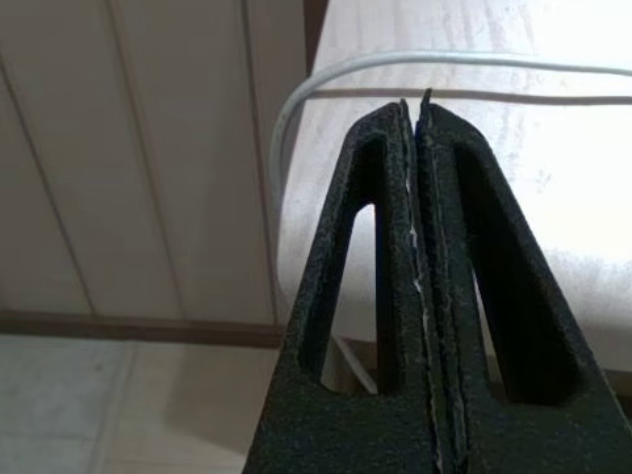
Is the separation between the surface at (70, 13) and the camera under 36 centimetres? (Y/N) N.
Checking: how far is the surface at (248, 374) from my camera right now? 120.8 centimetres.
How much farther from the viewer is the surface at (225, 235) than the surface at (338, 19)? 59.2 centimetres.
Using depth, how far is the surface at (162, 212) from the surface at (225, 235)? 8.3 centimetres.
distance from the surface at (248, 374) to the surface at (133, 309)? 18.7 centimetres.
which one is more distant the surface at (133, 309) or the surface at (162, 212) The surface at (133, 309).
